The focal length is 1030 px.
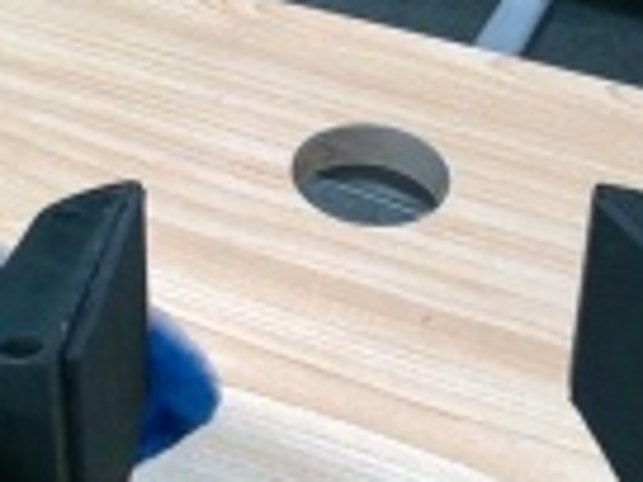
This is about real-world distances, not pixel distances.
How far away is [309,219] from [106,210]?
0.678 ft

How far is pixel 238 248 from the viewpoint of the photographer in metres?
0.299

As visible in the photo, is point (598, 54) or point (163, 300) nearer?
point (163, 300)

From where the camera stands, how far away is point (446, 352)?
276mm

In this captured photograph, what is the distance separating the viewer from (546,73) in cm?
37.2

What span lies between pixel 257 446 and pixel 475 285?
0.083 metres

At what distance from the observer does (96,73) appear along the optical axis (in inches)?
14.04

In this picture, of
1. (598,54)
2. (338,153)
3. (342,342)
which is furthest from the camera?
(598,54)

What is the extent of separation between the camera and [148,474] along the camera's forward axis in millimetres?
241

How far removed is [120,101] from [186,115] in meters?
0.024

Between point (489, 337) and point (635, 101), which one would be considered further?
point (635, 101)

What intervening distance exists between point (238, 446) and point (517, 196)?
5.01 inches

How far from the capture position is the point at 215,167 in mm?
324

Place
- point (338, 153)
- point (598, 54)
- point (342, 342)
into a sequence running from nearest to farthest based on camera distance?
point (342, 342)
point (338, 153)
point (598, 54)

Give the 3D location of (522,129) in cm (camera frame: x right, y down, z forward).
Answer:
(6.7, -3.8, 34.9)

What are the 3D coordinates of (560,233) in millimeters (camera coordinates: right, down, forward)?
(72, -2, 313)

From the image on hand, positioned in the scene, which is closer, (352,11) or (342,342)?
(342,342)

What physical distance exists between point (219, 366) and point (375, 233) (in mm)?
68

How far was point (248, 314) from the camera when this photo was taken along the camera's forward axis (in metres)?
0.280

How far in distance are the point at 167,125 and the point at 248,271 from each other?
0.239ft

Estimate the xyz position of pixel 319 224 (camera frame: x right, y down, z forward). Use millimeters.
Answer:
(-1, -5, 308)

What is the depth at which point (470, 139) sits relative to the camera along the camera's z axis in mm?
342

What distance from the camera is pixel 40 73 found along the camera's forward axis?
0.355m
